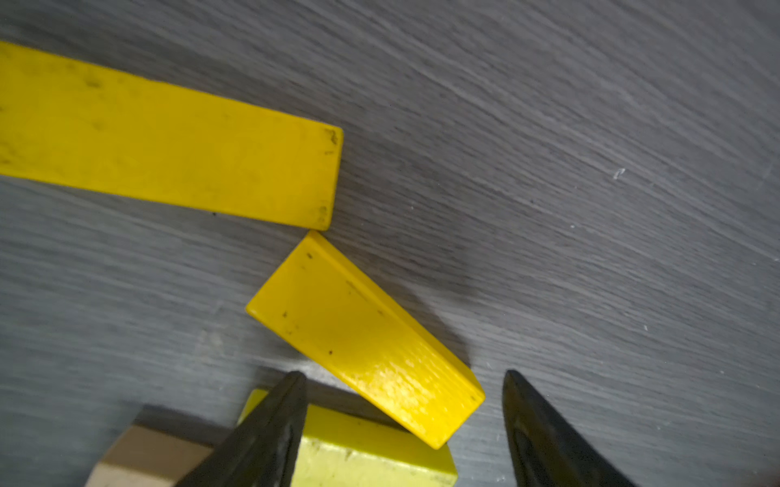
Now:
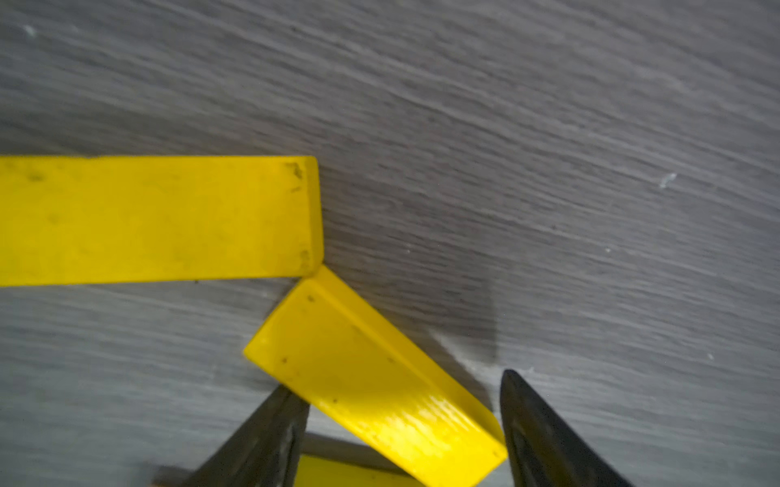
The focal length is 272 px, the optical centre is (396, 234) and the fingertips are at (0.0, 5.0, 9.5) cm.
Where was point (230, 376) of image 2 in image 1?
[232, 312]
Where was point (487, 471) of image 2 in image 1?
[467, 415]
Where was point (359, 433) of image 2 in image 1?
[351, 383]
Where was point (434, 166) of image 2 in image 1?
[440, 135]
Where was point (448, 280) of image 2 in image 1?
[443, 238]
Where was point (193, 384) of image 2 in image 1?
[193, 318]
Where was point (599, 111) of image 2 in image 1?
[571, 109]
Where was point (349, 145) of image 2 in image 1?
[372, 107]
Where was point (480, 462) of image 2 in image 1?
[461, 407]
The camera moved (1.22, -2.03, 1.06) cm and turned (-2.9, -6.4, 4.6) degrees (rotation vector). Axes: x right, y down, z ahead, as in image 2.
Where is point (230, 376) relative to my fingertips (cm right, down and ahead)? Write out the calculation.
Match in image 1: (232, 312)
Lens distortion: small
Without the rotation = (232, 312) rotated by (2.9, 6.4, -4.6) degrees = (278, 304)
Parallax in y = 304 - 376 = -72 px
Pixels from centre = 304 - 234 = 70 px
Depth = (focal length × move down - pixels from centre × move ahead) / parallax = (272 × (-2.03) - 70 × 1.06) / (-72) = (-552.16 - 74.2) / (-72) = -626.36 / (-72) = 8.7 cm
Right of the camera ≈ -5.3 cm
Down from the camera ≈ 4.2 cm
From the fingertips = (right, down, depth) - fingertips = (-5.3, 4.2, 8.7) - (0.0, 5.0, 9.5) = (-5.3, -0.8, -0.8) cm
Between the fingers? no
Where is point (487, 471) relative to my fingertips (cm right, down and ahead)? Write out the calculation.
Match in image 1: (467, 415)
Lens distortion: small
Without the rotation = (467, 415) rotated by (2.9, 6.4, -4.6) degrees = (512, 395)
Parallax in y = 395 - 471 = -76 px
Pixels from centre = 395 - 234 = 161 px
Depth = (focal length × move down - pixels from centre × move ahead) / parallax = (272 × (-2.03) - 161 × 1.06) / (-76) = (-552.16 - 170.66) / (-76) = -722.82 / (-76) = 9.5 cm
Right of the camera ≈ 3.2 cm
Down from the camera ≈ 7.8 cm
From the fingertips = (right, down, depth) - fingertips = (3.2, 7.8, 9.5) - (0.0, 5.0, 9.5) = (3.2, 2.8, 0.0) cm
Between the fingers? no
